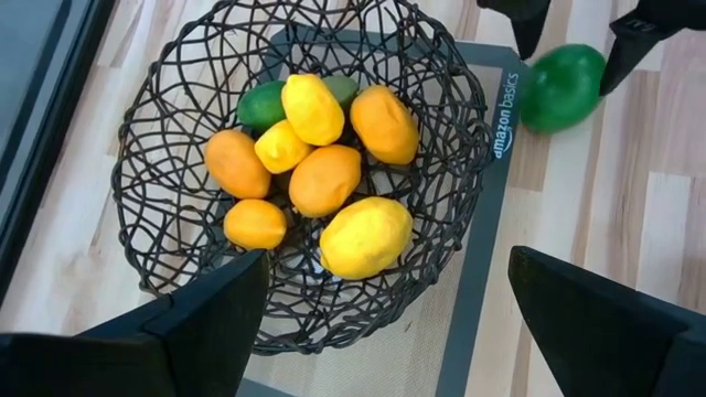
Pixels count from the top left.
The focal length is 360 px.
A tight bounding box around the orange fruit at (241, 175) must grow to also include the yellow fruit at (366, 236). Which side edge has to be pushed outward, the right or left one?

Right.

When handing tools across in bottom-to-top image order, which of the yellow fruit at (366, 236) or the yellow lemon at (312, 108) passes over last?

The yellow lemon.

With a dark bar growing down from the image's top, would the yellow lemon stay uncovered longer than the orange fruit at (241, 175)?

No.

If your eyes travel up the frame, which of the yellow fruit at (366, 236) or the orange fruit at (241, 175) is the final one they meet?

The orange fruit.

